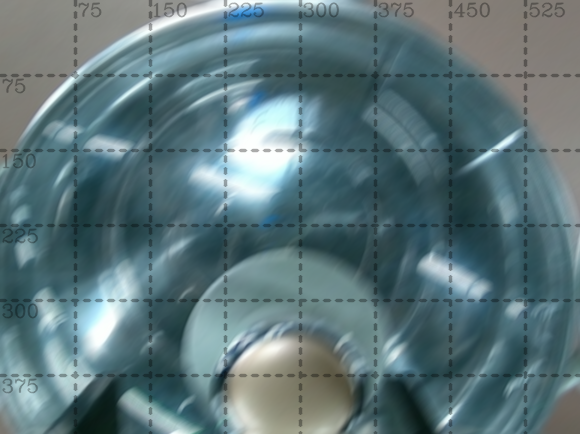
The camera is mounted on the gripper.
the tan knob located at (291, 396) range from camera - 13 centimeters.
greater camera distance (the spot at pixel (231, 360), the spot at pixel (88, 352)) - The spot at pixel (88, 352).
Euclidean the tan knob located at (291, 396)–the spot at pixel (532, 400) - 13 centimeters.
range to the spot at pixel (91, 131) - 18 centimeters.
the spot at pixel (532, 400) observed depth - 20 centimeters.
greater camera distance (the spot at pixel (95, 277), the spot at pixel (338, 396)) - The spot at pixel (95, 277).
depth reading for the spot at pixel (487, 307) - 21 centimeters.
